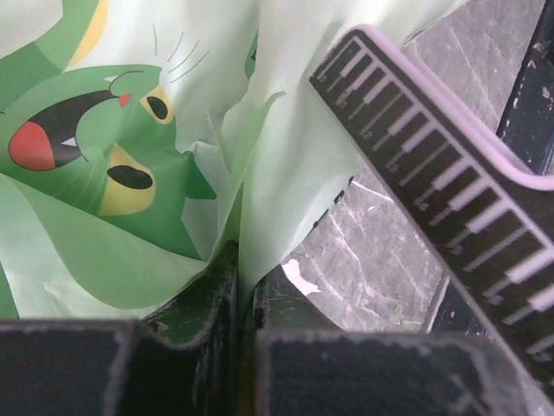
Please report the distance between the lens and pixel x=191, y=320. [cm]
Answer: 8.1 cm
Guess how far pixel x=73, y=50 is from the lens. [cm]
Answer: 20.1 cm
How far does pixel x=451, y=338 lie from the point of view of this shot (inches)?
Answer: 1.4 in
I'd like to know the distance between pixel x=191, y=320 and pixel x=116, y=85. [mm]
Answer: 163 mm
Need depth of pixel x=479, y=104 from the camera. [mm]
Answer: 345 mm
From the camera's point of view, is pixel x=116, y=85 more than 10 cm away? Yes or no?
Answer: yes
